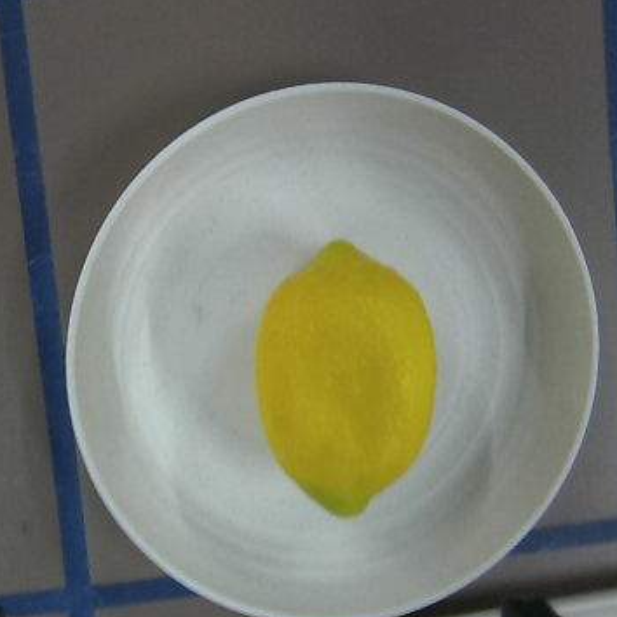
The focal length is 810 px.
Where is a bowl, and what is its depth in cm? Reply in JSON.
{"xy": [295, 169], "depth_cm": 31.0}
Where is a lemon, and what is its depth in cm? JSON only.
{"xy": [345, 361], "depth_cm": 26.2}
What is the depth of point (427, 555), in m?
0.319
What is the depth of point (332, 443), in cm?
26.5
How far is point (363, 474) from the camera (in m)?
0.267
